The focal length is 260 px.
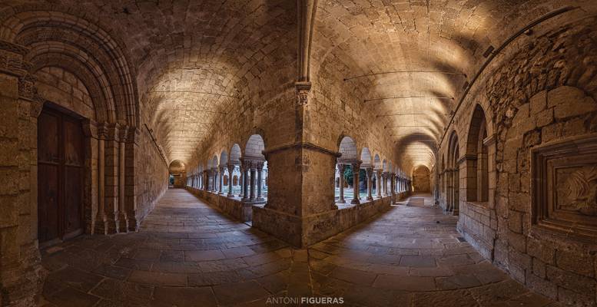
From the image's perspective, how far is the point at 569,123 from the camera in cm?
265

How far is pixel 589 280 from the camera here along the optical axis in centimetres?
241

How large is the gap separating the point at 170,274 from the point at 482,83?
5585 mm

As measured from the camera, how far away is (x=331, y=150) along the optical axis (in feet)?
18.9

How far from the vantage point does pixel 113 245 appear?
13.2 feet

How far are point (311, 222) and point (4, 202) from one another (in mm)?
3808

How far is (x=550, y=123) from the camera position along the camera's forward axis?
2.83m

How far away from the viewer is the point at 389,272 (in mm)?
3295

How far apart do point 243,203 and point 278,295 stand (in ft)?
15.1

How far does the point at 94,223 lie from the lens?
465cm

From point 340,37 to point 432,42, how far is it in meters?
1.71

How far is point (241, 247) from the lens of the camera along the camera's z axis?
429 centimetres

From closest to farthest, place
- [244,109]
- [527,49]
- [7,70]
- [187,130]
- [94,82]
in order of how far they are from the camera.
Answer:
[7,70]
[527,49]
[94,82]
[244,109]
[187,130]

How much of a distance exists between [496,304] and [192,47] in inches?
234

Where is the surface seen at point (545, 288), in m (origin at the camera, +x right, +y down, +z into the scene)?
(2.58, 1.41, 2.75)

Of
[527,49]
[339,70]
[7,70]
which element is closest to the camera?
[7,70]

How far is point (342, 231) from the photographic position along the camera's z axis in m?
5.86

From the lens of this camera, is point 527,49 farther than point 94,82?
No

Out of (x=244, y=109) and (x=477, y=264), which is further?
(x=244, y=109)

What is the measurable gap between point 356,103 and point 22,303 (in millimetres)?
7023

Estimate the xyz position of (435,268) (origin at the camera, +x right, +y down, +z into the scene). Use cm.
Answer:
(180, 151, 346)

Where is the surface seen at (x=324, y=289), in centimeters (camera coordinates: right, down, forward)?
(28, 145, 280)

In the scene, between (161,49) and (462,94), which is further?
(462,94)
